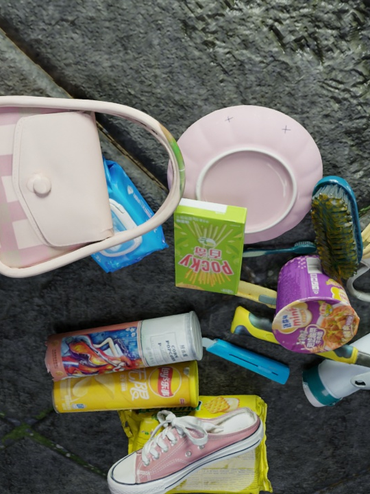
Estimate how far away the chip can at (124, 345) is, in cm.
90.4
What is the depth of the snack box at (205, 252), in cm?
79.6
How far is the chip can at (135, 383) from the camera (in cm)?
95.5
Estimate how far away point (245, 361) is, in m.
0.958
